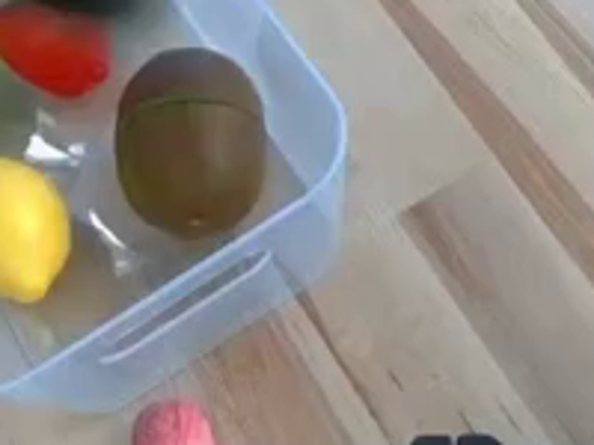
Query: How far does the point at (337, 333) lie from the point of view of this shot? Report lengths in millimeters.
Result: The point at (337, 333) sits 348 mm from the camera.
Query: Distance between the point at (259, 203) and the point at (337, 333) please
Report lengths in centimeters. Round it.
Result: From the point at (259, 203) to the point at (337, 333) it is 6 cm.
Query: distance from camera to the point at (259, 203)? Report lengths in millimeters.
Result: The distance between the lens and the point at (259, 203) is 371 mm.
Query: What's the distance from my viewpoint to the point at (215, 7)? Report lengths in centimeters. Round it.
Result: The distance between the lens and the point at (215, 7) is 40 cm.
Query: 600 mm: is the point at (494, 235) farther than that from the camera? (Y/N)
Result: N
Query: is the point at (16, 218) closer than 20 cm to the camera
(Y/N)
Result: N
